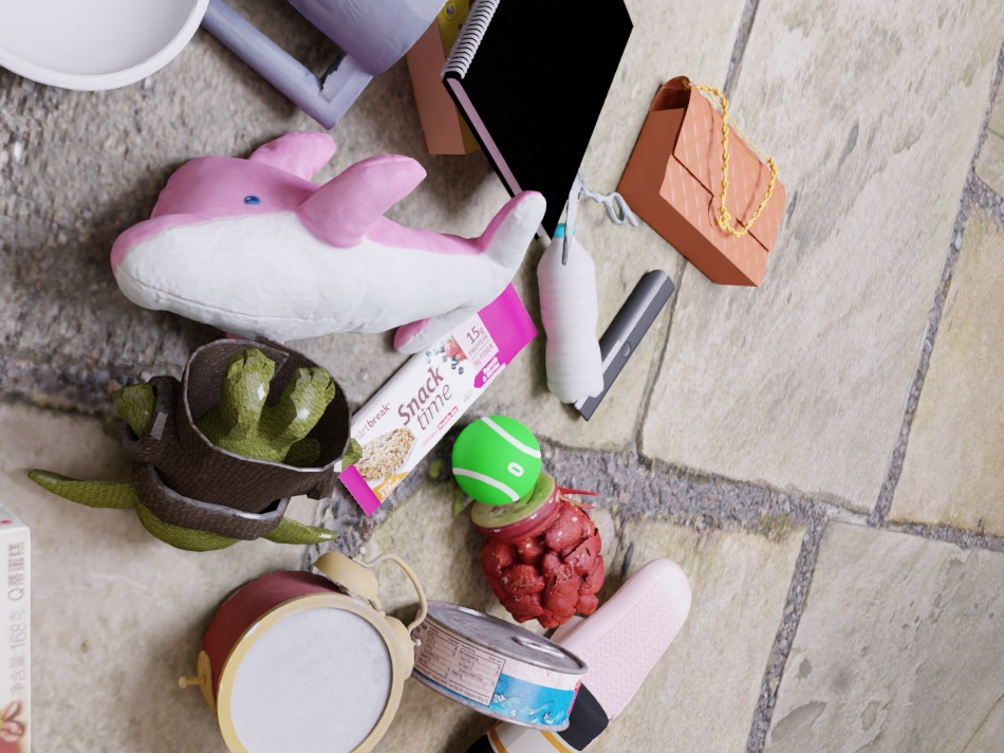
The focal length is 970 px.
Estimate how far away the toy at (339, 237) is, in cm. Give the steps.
Edges: (158, 195), (503, 291)
Real size ≈ 21.0 cm
Size in the image = √((503 - 158)² + (291 - 195)²) = 358 px
Distance = focal length · real size / size in the image = 970 · 21.0 / 358 = 56.9 cm
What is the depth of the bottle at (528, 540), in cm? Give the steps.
Edges: (544, 472), (545, 628)
Real size ≈ 12.1 cm
Size in the image = √((545 - 544)² + (628 - 472)²) = 156 px
Distance = focal length · real size / size in the image = 970 · 12.1 / 156 = 75.2 cm
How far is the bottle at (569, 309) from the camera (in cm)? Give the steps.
Edges: (560, 234), (575, 402)
Real size ≈ 13.0 cm
Size in the image = √((575 - 560)² + (402 - 234)²) = 169 px
Distance = focal length · real size / size in the image = 970 · 13.0 / 169 = 74.6 cm
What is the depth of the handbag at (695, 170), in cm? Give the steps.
Edges: (642, 125), (774, 245)
Real size ≈ 15.2 cm
Size in the image = √((774 - 642)² + (245 - 125)²) = 178 px
Distance = focal length · real size / size in the image = 970 · 15.2 / 178 = 82.8 cm
